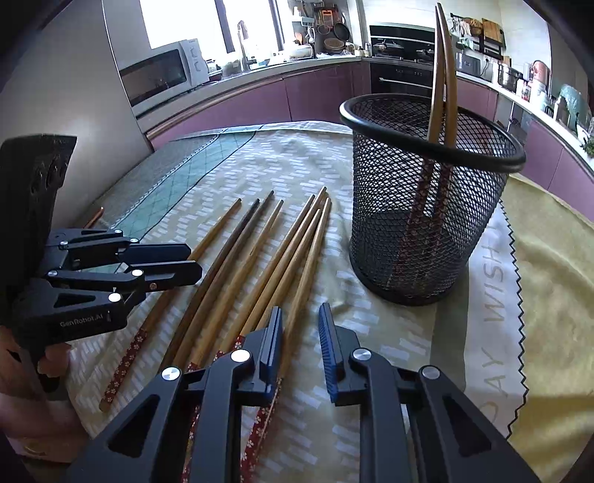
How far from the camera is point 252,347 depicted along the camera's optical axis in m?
0.09

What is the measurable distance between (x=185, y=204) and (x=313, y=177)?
142 millimetres

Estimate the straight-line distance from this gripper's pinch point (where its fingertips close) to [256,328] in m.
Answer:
0.03

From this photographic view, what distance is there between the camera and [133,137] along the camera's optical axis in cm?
36.0

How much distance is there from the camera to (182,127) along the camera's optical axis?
0.54 m

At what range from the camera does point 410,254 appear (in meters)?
0.10

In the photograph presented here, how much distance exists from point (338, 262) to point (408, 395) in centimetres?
9.8

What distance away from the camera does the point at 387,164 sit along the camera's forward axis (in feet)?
0.24

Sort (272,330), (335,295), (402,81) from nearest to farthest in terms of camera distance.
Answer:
(272,330), (335,295), (402,81)

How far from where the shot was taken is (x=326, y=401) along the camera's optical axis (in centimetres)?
9.6

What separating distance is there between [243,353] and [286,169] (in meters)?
0.20

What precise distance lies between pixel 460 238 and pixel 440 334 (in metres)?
0.06

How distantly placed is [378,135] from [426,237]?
0.05 m

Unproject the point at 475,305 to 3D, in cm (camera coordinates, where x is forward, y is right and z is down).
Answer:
(11.0, 11.2, 3.1)

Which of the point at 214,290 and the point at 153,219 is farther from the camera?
the point at 153,219

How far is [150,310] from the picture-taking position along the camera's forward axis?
5.70 inches

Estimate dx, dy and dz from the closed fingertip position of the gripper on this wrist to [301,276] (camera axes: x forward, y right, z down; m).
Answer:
(0.013, 0.001, -0.024)

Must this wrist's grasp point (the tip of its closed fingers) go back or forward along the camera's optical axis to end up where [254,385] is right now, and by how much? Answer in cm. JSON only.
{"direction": "back", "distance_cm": 6.3}

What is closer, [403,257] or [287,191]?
[403,257]

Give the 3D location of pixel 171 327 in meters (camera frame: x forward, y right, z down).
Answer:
(0.134, -0.088, 0.048)

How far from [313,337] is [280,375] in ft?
0.09

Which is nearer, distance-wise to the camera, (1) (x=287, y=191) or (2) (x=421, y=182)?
(2) (x=421, y=182)

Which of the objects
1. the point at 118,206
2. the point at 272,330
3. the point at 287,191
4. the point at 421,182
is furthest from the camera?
the point at 118,206

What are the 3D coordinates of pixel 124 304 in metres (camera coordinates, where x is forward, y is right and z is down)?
(0.094, -0.094, 0.026)

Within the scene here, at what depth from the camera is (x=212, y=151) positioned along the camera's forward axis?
310 millimetres

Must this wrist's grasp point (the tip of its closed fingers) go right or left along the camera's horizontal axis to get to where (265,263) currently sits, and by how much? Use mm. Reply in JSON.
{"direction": "left", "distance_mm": 24}

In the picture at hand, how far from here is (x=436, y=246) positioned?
87 mm
